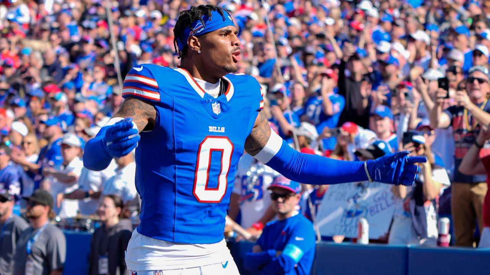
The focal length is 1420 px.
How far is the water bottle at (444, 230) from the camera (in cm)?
1013.3
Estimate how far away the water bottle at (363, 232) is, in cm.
1117.2
